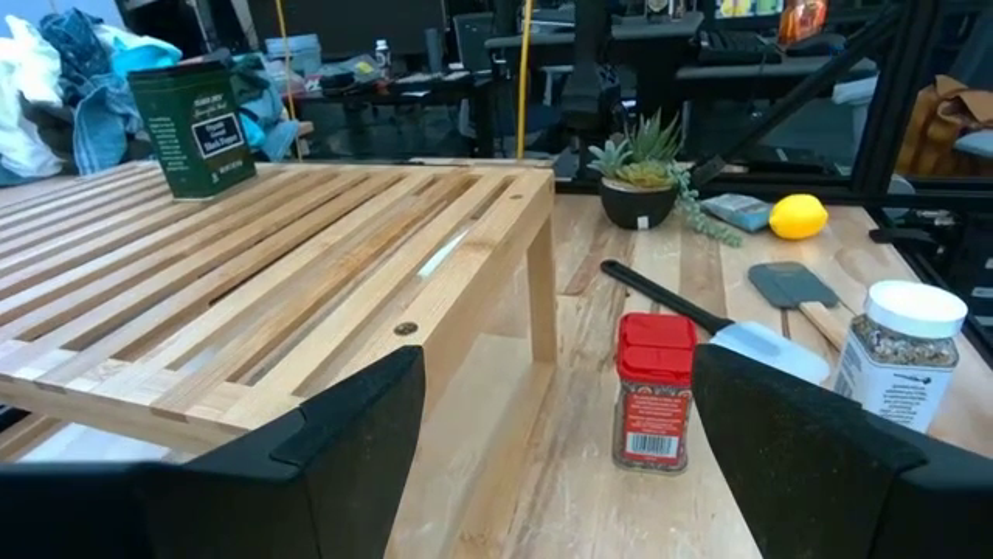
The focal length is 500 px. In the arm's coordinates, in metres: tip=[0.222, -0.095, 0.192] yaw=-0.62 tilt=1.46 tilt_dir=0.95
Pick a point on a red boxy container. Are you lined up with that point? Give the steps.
Red boxy container: pixel (652, 390)
Spot straight below the gripper: (544, 480)
Error right in the picture ~ 0.074 m
Error up in the picture ~ 0.144 m
Picture right, in the arm's axes = (cos(yaw), sin(yaw)) = (cos(-0.62), sin(-0.62)) = (0.814, -0.581)
Picture up, in the arm's axes = (-sin(yaw), cos(yaw)) = (0.581, 0.814)
Move = error right * picture right + error up * picture up = 0.074 * (0.814, -0.581) + 0.144 * (0.581, 0.814) = (0.144, 0.074) m
Goal = tip + move = (0.222, -0.095) + (0.144, 0.074) = (0.366, -0.021) m
Length of the move = sqrt(0.144**2 + 0.074**2) = 0.162 m
Lined up (within 0.02 m)? 0.162 >= 0.02, so no
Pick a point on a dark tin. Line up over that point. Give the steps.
Dark tin: pixel (191, 109)
Spot straight below the gripper: (544, 480)
Error right in the picture ~ -0.207 m
Error up in the picture ~ 0.243 m
Picture right, in the arm's axes = (cos(yaw), sin(yaw)) = (cos(-0.62), sin(-0.62)) = (0.814, -0.581)
Picture up, in the arm's axes = (-sin(yaw), cos(yaw)) = (0.581, 0.814)
Move = error right * picture right + error up * picture up = -0.207 * (0.814, -0.581) + 0.243 * (0.581, 0.814) = (-0.027, 0.318) m
Goal = tip + move = (0.222, -0.095) + (-0.027, 0.318) = (0.195, 0.223) m
Length of the move = sqrt((-0.027)**2 + 0.318**2) = 0.319 m
Lined up already (within 0.02 m)? 0.319 >= 0.02, so no
